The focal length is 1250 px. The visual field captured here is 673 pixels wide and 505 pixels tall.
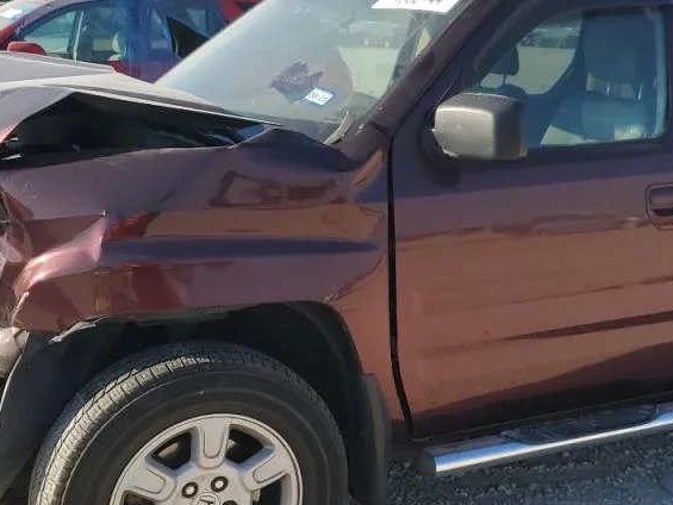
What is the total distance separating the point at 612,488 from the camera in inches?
182

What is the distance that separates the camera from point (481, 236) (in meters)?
3.81

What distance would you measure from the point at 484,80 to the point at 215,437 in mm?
1400

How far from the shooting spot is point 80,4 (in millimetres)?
10720

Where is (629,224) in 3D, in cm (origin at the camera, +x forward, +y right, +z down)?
(405, 96, -9)

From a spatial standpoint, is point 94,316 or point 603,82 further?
point 603,82

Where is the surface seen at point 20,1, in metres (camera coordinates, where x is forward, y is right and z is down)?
(11.33, -2.68, -2.15)

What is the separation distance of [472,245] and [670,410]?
1.05m

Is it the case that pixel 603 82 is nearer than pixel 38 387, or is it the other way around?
pixel 38 387

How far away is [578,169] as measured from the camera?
3.99 meters

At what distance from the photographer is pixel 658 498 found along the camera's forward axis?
14.9ft

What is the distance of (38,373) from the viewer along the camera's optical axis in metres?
3.48

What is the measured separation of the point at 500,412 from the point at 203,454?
1.05m

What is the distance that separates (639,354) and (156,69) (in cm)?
705

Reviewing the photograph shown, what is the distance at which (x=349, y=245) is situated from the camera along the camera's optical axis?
12.0 ft

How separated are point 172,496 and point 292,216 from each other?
84cm

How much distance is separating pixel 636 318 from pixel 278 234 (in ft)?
4.42

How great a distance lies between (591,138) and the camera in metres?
4.08

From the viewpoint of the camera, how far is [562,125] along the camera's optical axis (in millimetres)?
4045

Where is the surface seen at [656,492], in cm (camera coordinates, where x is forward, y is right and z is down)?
(459, 120, 91)

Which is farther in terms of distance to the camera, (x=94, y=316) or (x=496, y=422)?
(x=496, y=422)
